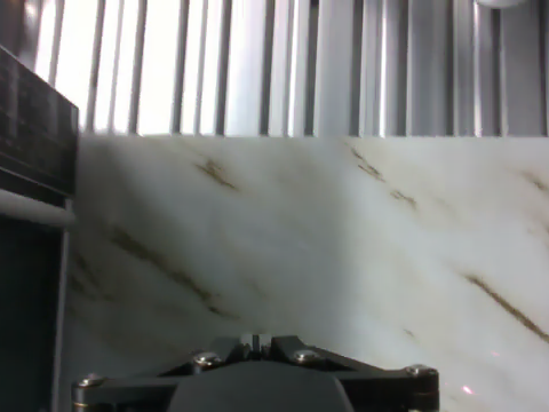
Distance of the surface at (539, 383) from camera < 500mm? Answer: yes
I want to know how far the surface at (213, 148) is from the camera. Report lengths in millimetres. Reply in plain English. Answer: That's 395mm.
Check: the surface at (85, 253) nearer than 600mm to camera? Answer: yes
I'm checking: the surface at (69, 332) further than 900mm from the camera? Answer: no
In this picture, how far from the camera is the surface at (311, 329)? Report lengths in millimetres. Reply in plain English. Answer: Close to 367mm.
